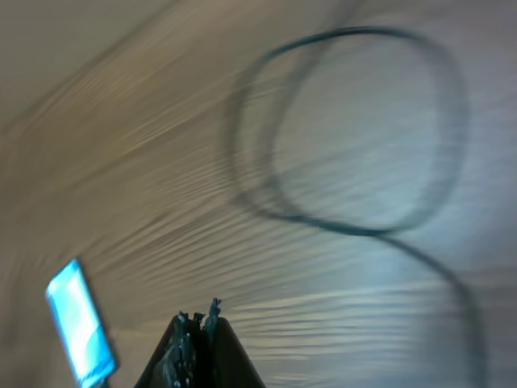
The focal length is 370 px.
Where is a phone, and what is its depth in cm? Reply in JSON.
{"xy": [90, 354], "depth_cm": 46.5}
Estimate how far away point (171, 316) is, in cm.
41.3
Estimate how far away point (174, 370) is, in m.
0.06
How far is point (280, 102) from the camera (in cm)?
36.5
